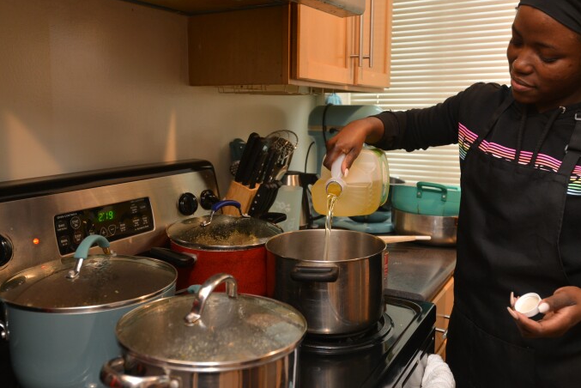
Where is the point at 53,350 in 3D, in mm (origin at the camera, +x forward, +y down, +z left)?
(642, 208, 315)

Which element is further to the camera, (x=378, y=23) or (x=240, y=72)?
(x=378, y=23)

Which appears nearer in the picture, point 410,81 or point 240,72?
point 240,72

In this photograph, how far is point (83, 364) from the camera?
649 millimetres

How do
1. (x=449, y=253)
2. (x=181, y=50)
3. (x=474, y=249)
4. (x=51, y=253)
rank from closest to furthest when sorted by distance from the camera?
(x=51, y=253) → (x=474, y=249) → (x=181, y=50) → (x=449, y=253)

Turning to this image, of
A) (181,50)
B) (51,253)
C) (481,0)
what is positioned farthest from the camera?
(481,0)

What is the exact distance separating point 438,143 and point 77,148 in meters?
0.90

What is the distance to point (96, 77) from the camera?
1107mm

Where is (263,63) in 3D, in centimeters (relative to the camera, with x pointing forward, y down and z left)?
(124, -34, 7)

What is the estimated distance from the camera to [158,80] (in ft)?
4.14

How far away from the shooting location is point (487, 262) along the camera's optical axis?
1.04 metres

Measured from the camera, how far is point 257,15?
48.1 inches

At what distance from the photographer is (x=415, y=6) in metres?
2.29

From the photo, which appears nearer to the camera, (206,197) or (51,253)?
(51,253)

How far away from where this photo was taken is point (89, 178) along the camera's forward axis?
3.25ft

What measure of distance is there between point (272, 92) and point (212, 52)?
1.35 feet

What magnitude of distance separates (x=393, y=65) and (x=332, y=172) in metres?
1.48

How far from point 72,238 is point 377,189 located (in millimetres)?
819

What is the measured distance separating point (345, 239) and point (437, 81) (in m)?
1.50

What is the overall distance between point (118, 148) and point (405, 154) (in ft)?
5.20

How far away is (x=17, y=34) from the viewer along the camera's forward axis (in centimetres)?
94

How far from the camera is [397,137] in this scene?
1235mm

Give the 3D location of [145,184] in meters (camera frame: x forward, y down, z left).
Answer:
(1.09, -0.02, 0.33)
